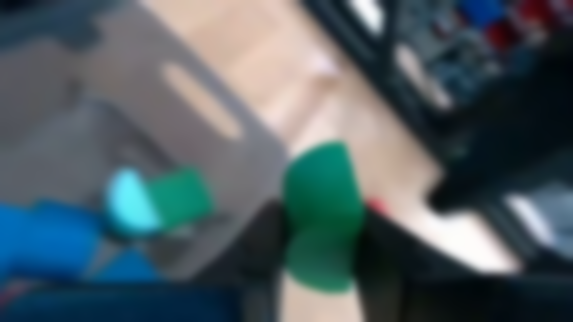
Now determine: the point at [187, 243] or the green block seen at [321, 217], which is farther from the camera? the point at [187, 243]
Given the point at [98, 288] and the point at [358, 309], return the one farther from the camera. the point at [358, 309]
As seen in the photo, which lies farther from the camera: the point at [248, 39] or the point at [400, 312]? the point at [248, 39]
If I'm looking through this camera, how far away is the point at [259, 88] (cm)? 30.5 centimeters
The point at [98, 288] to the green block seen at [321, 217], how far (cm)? 5.5 centimeters
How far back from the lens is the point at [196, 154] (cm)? 23.9 centimeters
